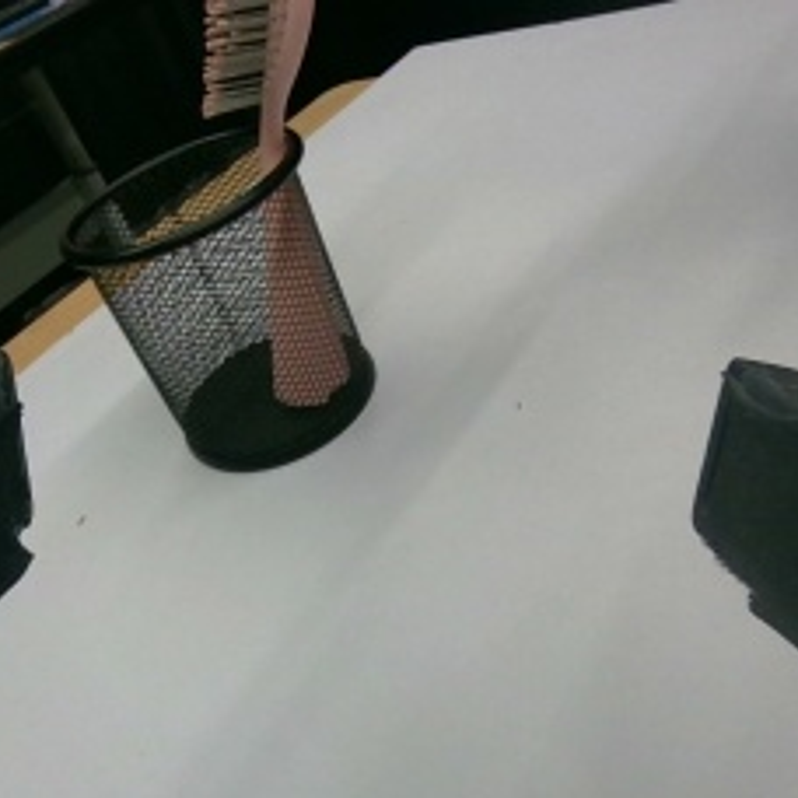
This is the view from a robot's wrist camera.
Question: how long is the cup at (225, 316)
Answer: The true length of the cup at (225, 316), not its pixel size, is 12.7 centimeters.

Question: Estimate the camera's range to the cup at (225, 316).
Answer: From where the picture was taken, the cup at (225, 316) is about 24.9 centimeters away.

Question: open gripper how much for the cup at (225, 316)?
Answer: The width across the cup at (225, 316) works out to 7.5 centimeters.

